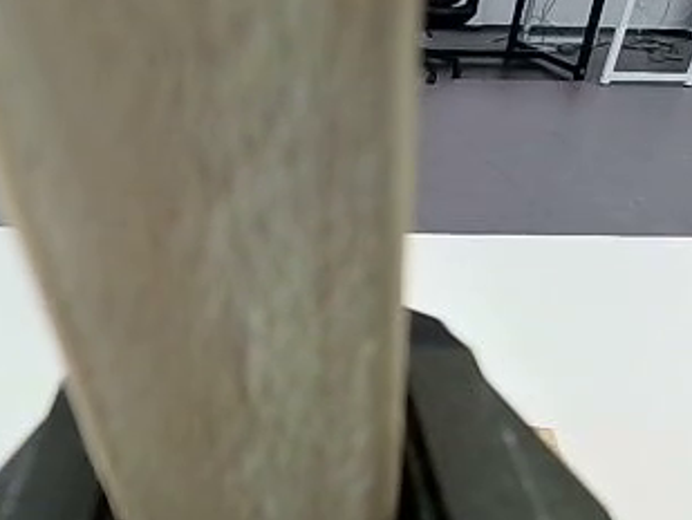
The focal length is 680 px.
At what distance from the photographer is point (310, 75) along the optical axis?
46mm

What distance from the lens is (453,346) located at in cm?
7.3

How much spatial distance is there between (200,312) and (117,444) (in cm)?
1.4

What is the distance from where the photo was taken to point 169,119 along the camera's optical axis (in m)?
0.05

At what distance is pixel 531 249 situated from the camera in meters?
0.53

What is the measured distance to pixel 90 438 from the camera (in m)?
0.05

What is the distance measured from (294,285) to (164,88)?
1.7 centimetres

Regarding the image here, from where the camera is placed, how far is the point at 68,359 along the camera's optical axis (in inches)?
2.02

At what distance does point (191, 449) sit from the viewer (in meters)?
0.05

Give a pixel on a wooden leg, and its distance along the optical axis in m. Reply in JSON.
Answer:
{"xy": [200, 292], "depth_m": 0.051}

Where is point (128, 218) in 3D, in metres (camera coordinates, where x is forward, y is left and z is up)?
(0.048, 0.016, 0.003)

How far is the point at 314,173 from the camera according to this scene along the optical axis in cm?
4.9

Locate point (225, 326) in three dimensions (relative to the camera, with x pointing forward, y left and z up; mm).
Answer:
(52, 9, -5)

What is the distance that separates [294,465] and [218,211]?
0.02 meters
